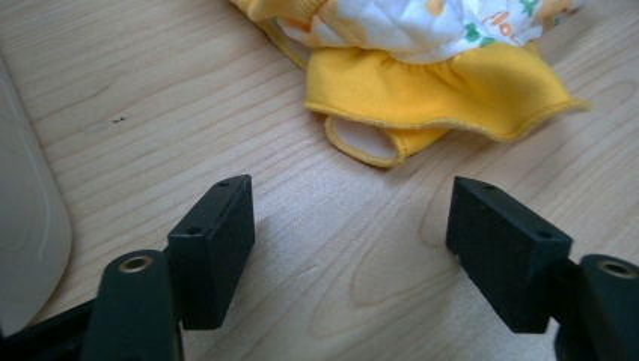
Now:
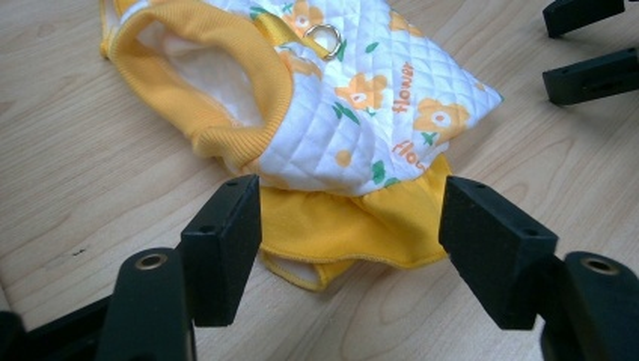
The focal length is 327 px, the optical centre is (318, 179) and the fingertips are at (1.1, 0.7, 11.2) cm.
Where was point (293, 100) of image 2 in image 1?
out of view
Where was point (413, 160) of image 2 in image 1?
[507, 32]
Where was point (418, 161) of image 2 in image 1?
[513, 35]
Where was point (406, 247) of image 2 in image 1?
[506, 115]
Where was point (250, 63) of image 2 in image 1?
out of view
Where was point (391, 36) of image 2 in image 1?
out of view
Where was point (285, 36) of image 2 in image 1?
out of view
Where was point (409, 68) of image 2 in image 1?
out of view
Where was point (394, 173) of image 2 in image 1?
[489, 35]
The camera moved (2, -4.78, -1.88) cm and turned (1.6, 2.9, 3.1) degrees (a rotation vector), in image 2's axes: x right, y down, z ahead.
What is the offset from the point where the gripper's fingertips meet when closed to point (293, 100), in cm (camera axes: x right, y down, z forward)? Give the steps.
Same point in image 1: out of view, so can't triangulate
Estimated depth ≈ 13.0 cm
Right of the camera = (x - centre x) × depth / focal length = (293 - 318) × 13.0 / 327 = -1.0 cm
Down from the camera = (y - centre y) × depth / focal length = (100 - 179) × 13.0 / 327 = -3.1 cm
Offset = (right, down, depth) - fingertips = (-1.0, -3.1, 13.0) - (1.1, 0.7, 11.2) = (-2.1, -3.8, 1.8) cm
Between the fingers? no
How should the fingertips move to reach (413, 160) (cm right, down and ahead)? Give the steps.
Same point in image 1: (507, 32)
Lens distortion: small
With the camera's turn undone = (507, 32) rotated by (-1.6, -2.9, -3.1) degrees = (476, 37)
Parallax in y = 37 - 160 = -123 px
Pixels from centre = 37 - 179 = -142 px
Depth = (focal length × move down - pixels from centre × move ahead) / parallax = (327 × (-4.78) - (-142) × (-1.88)) / (-123) = (-1563.06 - 266.96) / (-123) = -1830.02 / (-123) = 14.9 cm
Right of the camera = (x - centre x) × depth / focal length = (413 - 318) × 14.9 / 327 = 4.3 cm
Down from the camera = (y - centre y) × depth / focal length = (160 - 179) × 14.9 / 327 = -0.9 cm
Offset = (right, down, depth) - fingertips = (4.3, -0.9, 14.9) - (1.1, 0.7, 11.2) = (3.2, -1.6, 3.7) cm
Between the fingers? no
